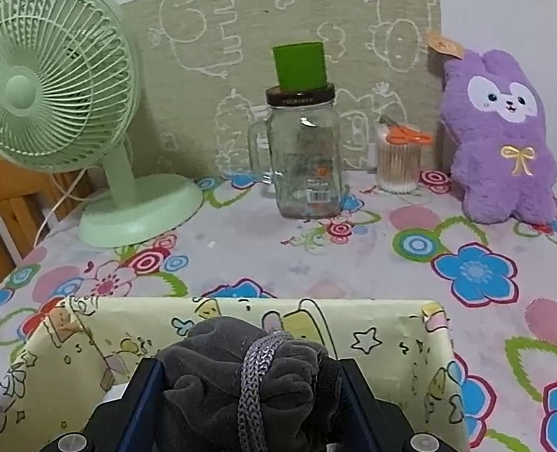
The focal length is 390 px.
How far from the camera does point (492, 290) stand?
0.29m

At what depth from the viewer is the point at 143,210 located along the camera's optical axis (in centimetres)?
44.9

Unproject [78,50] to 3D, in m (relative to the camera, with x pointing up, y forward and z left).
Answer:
(0.162, 0.288, 0.171)

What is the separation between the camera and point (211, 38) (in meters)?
0.47

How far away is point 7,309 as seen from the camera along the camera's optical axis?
13.52 inches

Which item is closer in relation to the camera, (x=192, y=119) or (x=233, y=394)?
(x=233, y=394)

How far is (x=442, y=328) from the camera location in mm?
144

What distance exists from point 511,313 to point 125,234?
403 mm

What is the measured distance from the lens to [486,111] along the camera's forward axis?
14.71 inches

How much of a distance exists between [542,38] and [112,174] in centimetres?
60.1

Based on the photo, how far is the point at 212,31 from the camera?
18.45 inches

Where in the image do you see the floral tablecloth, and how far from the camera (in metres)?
(504,280), 0.303 metres

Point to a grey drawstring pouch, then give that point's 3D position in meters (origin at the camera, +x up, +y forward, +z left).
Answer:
(245,386), at (-0.041, 0.093, 0.008)

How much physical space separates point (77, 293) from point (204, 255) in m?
0.14

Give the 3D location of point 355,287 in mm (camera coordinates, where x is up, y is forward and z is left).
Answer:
(-51, 321, -65)

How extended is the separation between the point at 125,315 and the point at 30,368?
0.186 ft

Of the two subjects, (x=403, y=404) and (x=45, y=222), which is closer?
(x=403, y=404)

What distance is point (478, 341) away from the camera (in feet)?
0.82

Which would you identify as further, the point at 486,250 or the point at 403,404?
the point at 486,250
